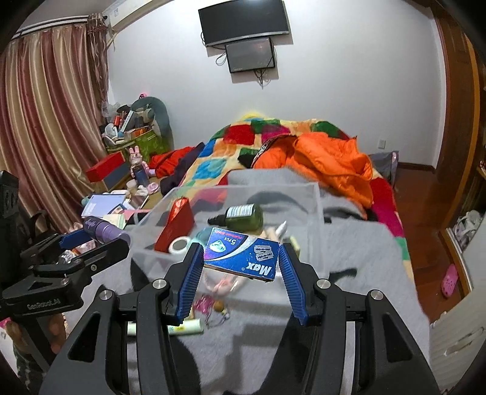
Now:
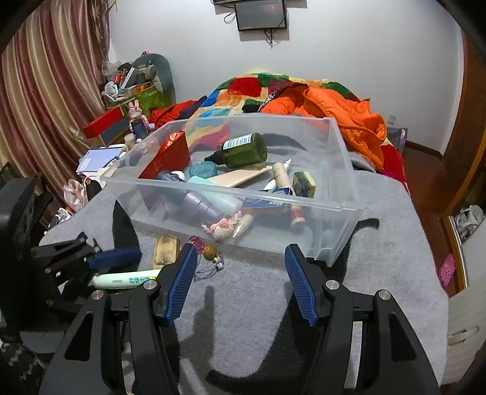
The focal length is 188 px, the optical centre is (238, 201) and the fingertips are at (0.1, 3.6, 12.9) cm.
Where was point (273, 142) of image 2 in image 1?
[267, 200]
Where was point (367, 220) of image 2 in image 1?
[345, 270]
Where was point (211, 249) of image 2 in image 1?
[219, 303]
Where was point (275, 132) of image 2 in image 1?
[268, 191]
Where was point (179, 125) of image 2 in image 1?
[182, 190]
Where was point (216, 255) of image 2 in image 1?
[223, 308]
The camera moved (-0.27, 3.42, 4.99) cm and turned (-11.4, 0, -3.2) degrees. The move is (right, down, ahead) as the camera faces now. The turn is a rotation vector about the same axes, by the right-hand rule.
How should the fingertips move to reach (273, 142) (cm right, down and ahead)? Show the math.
Match in image 1: (267, 200)
Lens distortion: too large to triangulate
Depth ≈ 25.1 cm
Right of the camera ≈ 4.9 cm
Down from the camera ≈ -8.4 cm
Offset = (right, down, depth) - fingertips = (4.9, -8.4, 25.1) - (0.1, 3.6, 12.9) = (4.8, -12.0, 12.2) cm
Would closing now pinch that exact spot? no
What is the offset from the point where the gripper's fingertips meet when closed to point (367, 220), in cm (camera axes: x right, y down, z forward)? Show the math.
Match in image 1: (345, 270)
Lens distortion: too large to triangulate
Depth ≈ 16.6 cm
Right of the camera ≈ 13.7 cm
Down from the camera ≈ 2.0 cm
Offset = (right, down, depth) - fingertips = (13.7, 2.0, 16.6) - (0.1, 3.6, 12.9) = (13.6, -1.6, 3.7) cm
Would closing now pinch that exact spot? no
